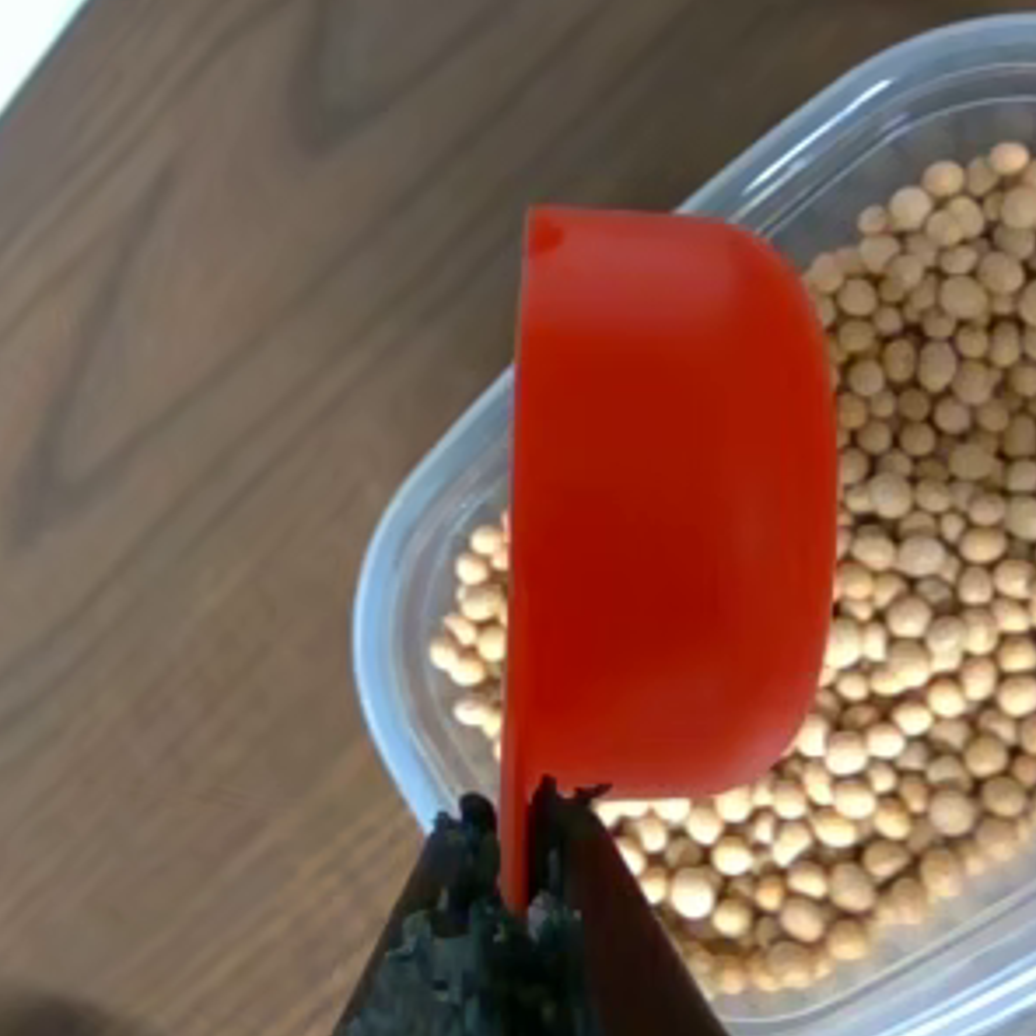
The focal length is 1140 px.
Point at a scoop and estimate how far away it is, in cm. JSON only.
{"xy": [677, 400], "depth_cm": 9.5}
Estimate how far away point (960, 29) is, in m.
0.161
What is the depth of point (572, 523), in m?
0.093
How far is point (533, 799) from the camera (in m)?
0.092
